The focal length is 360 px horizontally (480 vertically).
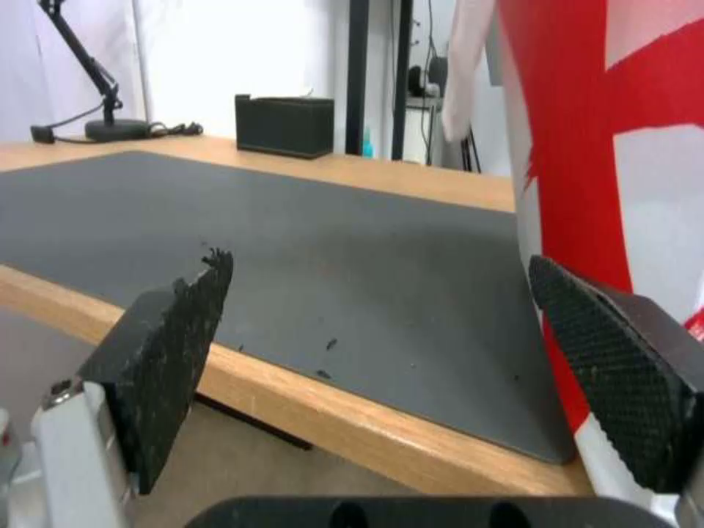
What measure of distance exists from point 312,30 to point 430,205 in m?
0.582

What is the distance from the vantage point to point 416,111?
1945 mm

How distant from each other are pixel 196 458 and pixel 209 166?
90.3 centimetres

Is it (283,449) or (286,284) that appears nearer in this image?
(286,284)

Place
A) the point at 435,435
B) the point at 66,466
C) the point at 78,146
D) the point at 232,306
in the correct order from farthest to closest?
the point at 78,146 → the point at 232,306 → the point at 435,435 → the point at 66,466

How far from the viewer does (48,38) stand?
111.4cm

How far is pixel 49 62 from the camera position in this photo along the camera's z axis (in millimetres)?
1137

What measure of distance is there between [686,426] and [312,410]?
0.187 m

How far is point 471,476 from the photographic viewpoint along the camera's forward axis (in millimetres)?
188

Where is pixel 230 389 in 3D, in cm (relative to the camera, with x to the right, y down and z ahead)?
(-8.8, 6.7, 25.7)

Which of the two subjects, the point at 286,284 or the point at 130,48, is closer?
the point at 286,284

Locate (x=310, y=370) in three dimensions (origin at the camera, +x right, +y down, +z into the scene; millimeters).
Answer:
(-29, 55, 248)

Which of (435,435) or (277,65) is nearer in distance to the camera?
(435,435)

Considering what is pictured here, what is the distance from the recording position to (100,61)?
42.21 inches

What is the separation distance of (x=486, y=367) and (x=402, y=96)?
1354mm

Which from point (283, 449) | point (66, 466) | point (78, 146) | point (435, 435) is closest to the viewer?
point (66, 466)

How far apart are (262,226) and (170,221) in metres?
0.123

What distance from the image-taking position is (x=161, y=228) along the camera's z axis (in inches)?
17.56

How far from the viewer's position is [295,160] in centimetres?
78.2

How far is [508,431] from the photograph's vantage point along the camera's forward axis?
0.208 meters

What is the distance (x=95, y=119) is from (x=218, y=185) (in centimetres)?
84.7

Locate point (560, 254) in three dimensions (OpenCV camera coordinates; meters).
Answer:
(0.117, -0.004, 0.199)

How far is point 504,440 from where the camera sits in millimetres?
203
